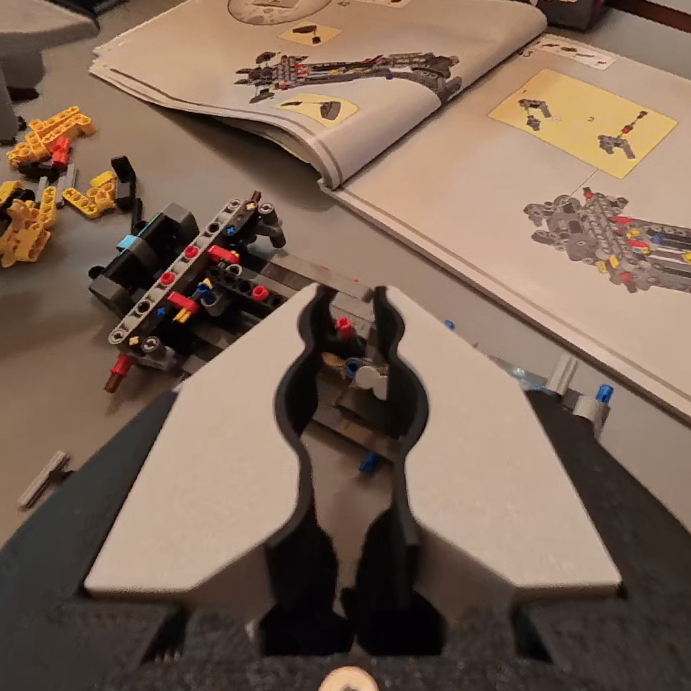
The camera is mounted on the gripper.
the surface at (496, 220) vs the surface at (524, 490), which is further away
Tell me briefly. It's the surface at (496, 220).
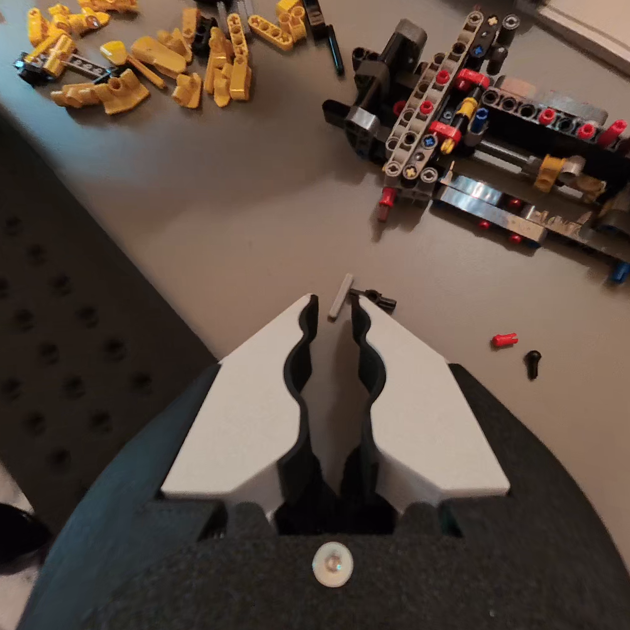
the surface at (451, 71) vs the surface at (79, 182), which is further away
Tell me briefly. It's the surface at (79, 182).
